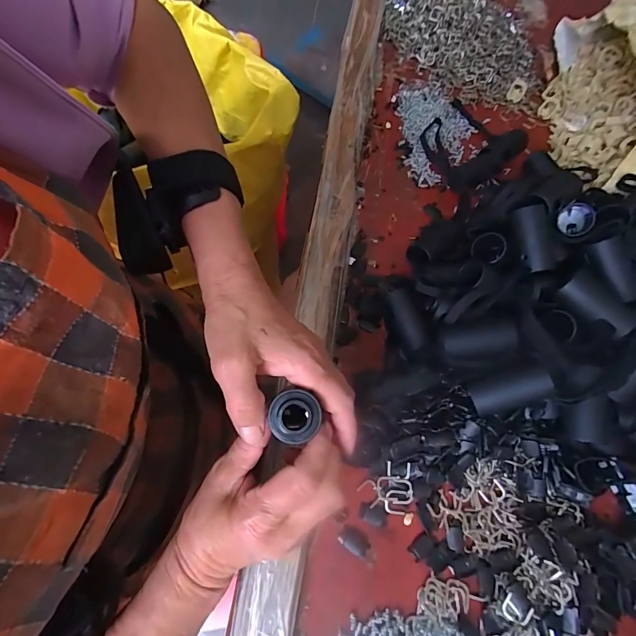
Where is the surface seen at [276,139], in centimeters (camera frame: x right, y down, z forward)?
(-5.1, -21.8, 45.8)

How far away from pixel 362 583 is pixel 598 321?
0.281 meters

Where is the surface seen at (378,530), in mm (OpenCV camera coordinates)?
(48, 171, 302)

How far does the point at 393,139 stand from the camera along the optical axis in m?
0.502

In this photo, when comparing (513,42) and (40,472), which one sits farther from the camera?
(513,42)

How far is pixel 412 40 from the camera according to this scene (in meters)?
0.593

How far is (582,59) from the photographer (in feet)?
1.891

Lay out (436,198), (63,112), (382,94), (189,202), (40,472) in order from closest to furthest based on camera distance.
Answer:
(40,472), (63,112), (189,202), (436,198), (382,94)

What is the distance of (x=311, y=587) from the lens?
0.926ft

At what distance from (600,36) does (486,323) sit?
558 millimetres

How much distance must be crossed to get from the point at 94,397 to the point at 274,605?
203mm

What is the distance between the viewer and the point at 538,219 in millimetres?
352

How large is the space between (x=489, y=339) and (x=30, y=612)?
33.0 cm

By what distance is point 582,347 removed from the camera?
323 millimetres

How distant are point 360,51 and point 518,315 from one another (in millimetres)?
472

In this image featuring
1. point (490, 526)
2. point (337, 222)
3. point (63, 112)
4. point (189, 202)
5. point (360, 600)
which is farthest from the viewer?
point (337, 222)

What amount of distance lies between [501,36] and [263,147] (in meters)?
0.440

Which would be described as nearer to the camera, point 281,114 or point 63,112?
point 63,112

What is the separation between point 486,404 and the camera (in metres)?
0.308

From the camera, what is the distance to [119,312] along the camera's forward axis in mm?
184

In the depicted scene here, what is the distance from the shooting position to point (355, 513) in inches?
11.99

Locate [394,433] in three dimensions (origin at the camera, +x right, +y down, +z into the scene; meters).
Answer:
(0.066, 0.100, 0.325)

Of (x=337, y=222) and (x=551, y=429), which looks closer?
(x=551, y=429)
